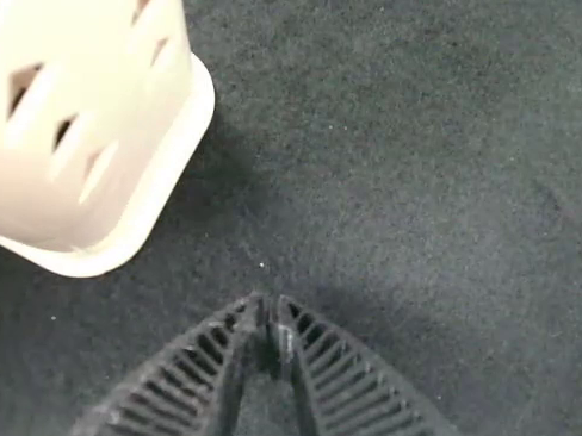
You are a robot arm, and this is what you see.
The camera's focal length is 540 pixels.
**Question:** Given 30cm, is the spot at 537,173 nearer the camera than that?
**Answer:** yes

**Question:** Measure the straight-line distance from the spot at 36,110 to the spot at 149,31. In cm, please. Tell me briefly.
**Answer:** Roughly 3.6cm.

**Question:** please estimate depth for the spot at 496,284
In cm, please. Tell me briefly.
**Answer:** The camera is 15.2cm from the spot at 496,284.

**Question:** Tell me if the spot at 36,110 is nearer to the camera than 5cm.
**Answer:** no

**Question:** How far is the spot at 409,66 from me, looking through this camera, in cm? Tell me briefly.
**Answer:** Around 16.6cm.

**Question:** How do the spot at 67,259 and the spot at 149,31 compare, which is closer to the camera? Tell me briefly.
**Answer:** Looks like the spot at 149,31.

